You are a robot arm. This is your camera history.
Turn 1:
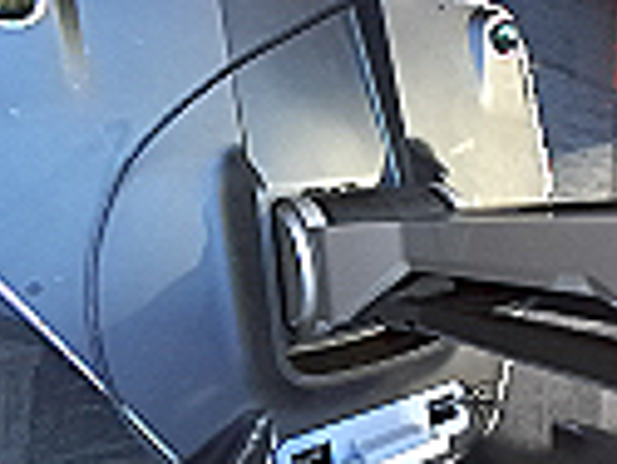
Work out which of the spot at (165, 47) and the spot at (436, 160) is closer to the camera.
The spot at (165, 47), by the look of it.

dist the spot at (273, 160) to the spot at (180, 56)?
That's roughly 123 millimeters.

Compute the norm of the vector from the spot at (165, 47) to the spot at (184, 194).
approx 126 millimeters

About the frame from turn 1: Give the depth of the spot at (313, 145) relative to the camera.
It's 464 millimeters away.

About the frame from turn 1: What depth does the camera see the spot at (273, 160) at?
The camera is 443 millimeters from the spot at (273, 160).

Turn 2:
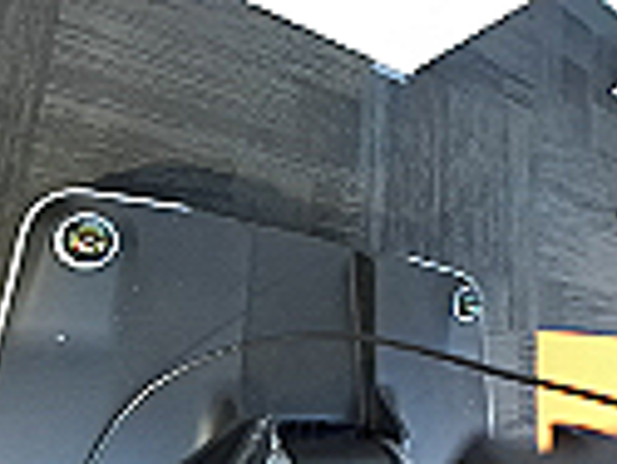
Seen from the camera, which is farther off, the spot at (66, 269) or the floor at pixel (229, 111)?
the floor at pixel (229, 111)

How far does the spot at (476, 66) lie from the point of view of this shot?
Its depth is about 1247 millimeters.

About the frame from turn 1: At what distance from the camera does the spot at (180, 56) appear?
It's roughly 391 millimeters from the lens.

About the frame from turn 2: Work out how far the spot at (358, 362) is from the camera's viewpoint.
The depth is 603 millimeters.

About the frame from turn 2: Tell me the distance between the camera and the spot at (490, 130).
It's roughly 1242 millimeters from the lens.

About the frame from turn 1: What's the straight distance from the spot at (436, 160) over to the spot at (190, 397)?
Close to 358 millimeters.

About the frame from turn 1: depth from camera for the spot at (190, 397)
Depth: 389 millimeters.

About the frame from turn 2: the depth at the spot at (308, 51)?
That's 949 millimeters.

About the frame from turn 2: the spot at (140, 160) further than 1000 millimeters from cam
no

